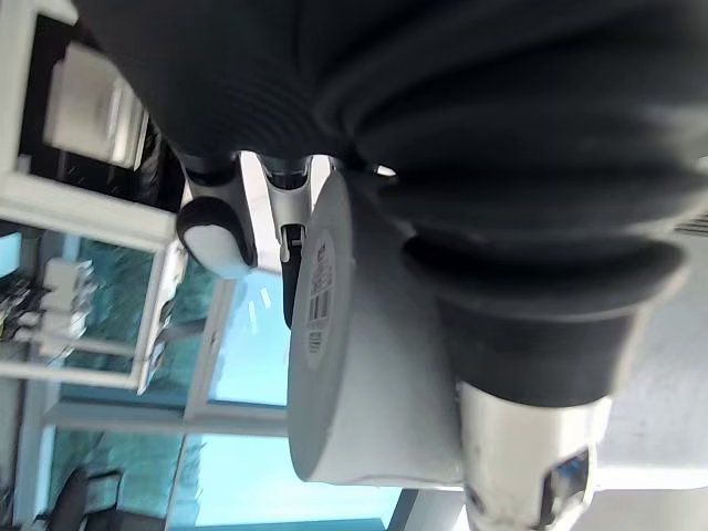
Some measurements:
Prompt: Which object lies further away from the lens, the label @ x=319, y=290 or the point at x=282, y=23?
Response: Comparing the point at x=282, y=23 and the label @ x=319, y=290, the more distant object is the label @ x=319, y=290.

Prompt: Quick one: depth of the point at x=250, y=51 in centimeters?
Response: From where the picture was taken, the point at x=250, y=51 is about 5.5 centimetres away.

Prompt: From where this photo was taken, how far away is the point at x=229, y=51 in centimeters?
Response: Relative to the camera, the point at x=229, y=51 sits at a depth of 5.6 centimetres.

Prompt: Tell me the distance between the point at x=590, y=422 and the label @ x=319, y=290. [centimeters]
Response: Taking depth into account, the point at x=590, y=422 and the label @ x=319, y=290 are 6.6 centimetres apart.

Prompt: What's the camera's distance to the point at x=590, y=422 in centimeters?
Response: Looking through the camera, the point at x=590, y=422 is about 6.3 centimetres away.

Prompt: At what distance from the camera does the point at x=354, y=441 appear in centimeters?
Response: In this image, the depth of the point at x=354, y=441 is roughly 7.1 centimetres.

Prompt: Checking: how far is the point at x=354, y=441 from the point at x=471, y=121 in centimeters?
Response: The real-world distance between the point at x=354, y=441 and the point at x=471, y=121 is approximately 6.4 centimetres.

